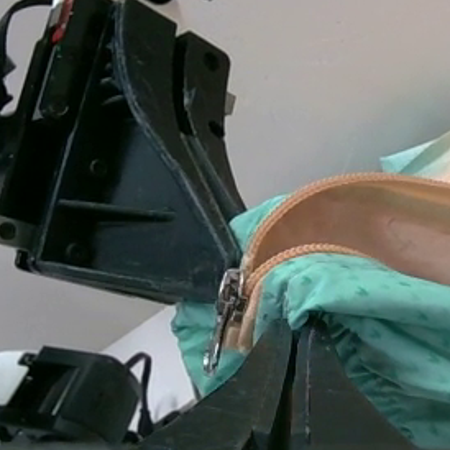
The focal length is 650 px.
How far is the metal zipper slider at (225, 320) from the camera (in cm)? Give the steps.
Real size ≈ 2.6 cm
Edge pixels: (214, 371), (237, 268)
Size in the image = √((237 − 214)² + (371 − 268)²) = 106 px
Depth = focal length × real size ÷ size in the image = 650 × 2.6 ÷ 106 = 15.9 cm
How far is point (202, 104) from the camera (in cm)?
23.5
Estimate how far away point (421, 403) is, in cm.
13.9
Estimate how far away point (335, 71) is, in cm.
69.4
